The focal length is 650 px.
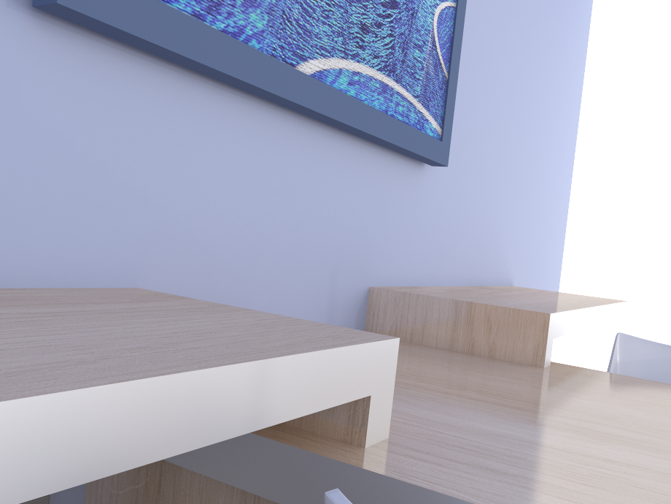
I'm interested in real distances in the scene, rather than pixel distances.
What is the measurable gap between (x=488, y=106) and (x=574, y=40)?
4.22ft

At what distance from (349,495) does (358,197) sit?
38.8 inches

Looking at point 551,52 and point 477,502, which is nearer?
point 477,502

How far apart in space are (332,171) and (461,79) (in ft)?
2.62

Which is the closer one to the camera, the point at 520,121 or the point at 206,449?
the point at 206,449

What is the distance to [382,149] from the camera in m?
1.66

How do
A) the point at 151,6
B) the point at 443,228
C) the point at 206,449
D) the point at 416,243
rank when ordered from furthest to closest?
the point at 443,228, the point at 416,243, the point at 151,6, the point at 206,449

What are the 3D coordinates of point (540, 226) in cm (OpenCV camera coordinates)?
(97, -12, 305)

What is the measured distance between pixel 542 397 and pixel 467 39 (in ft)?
4.34

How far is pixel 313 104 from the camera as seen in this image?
4.10ft

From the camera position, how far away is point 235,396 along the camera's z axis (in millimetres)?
525

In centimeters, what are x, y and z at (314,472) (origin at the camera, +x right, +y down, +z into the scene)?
(-2, 24, 70)

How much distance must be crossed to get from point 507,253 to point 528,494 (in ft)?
6.88

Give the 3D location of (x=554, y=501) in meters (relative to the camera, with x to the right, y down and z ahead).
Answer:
(0.21, 0.24, 0.63)

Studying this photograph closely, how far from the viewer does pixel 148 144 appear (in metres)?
1.01

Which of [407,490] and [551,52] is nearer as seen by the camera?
[407,490]

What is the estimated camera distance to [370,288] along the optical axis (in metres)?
1.67

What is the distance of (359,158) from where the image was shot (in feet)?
5.12

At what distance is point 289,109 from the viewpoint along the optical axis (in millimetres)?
1267

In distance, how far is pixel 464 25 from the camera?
2023 millimetres

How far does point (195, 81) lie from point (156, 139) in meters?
0.13

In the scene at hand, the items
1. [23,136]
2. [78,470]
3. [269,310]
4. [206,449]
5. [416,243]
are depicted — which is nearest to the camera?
[78,470]

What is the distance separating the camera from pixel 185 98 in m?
1.07
